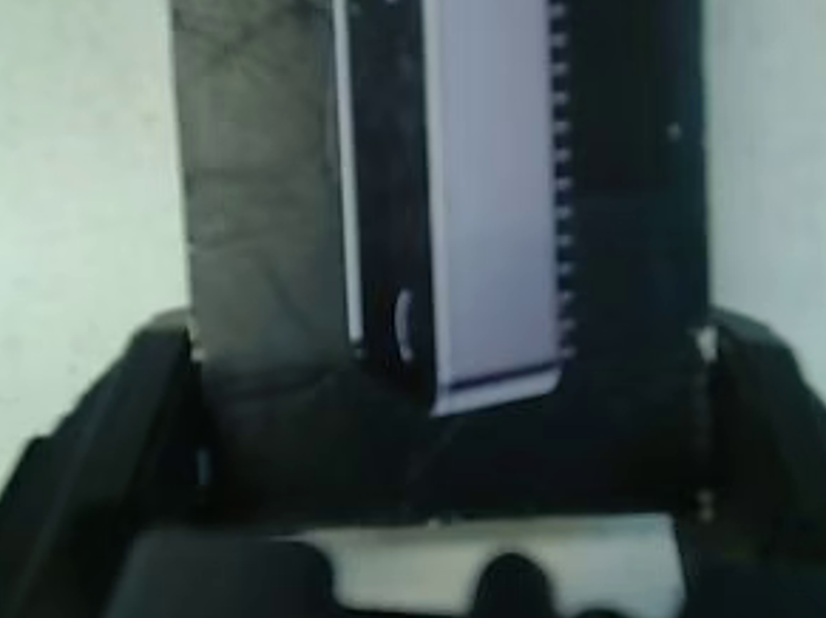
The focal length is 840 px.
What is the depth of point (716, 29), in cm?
12.9
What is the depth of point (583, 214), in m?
0.099
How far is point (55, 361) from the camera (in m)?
0.119
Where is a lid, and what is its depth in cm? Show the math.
Location: (483, 26)
Edge pixels: (183, 122), (702, 103)
Size in pixels = √((702 − 183)² + (122 − 103)²) = 519 px
Real size ≈ 6.1 cm
Distance from the camera = focal length × real size / size in pixels = 840 × 6.1 / 519 = 9.9 cm
